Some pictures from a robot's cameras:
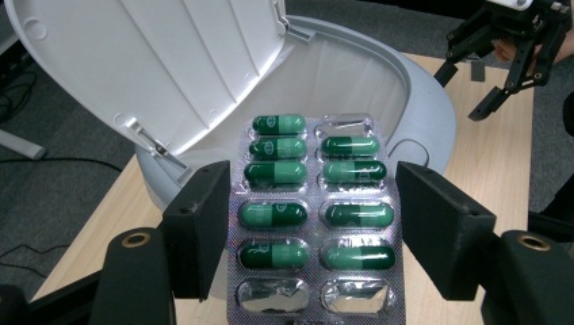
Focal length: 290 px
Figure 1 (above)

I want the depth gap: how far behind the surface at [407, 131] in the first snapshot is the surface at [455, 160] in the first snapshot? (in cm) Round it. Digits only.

25

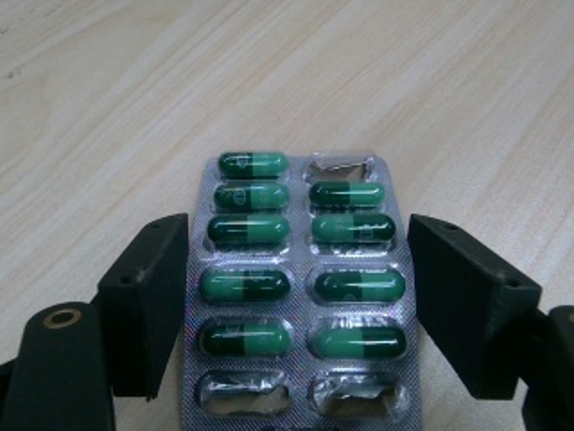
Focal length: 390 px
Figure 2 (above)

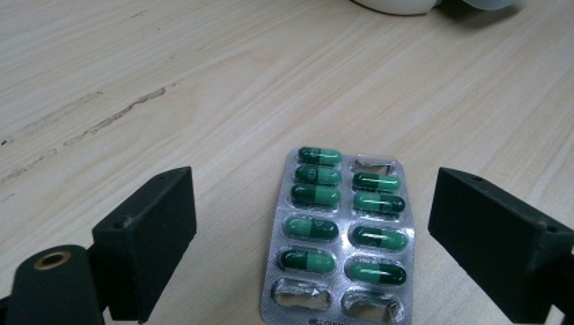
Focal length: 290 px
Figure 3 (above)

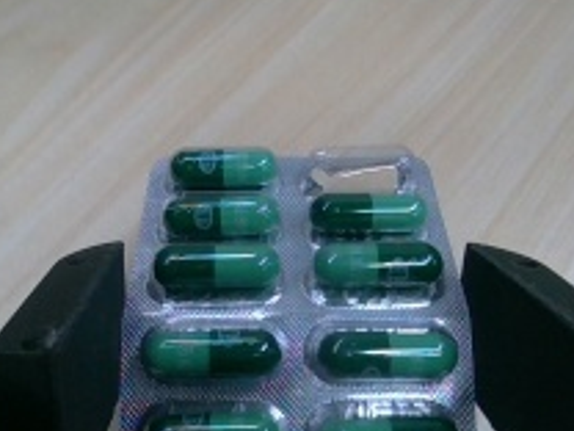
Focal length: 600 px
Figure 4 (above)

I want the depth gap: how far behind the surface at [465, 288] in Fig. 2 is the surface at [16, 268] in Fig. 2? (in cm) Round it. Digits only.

4

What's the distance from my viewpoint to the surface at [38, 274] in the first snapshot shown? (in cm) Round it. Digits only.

117

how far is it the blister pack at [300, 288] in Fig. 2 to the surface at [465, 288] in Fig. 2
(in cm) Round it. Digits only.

4

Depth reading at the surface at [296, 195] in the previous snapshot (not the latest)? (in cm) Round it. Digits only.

13

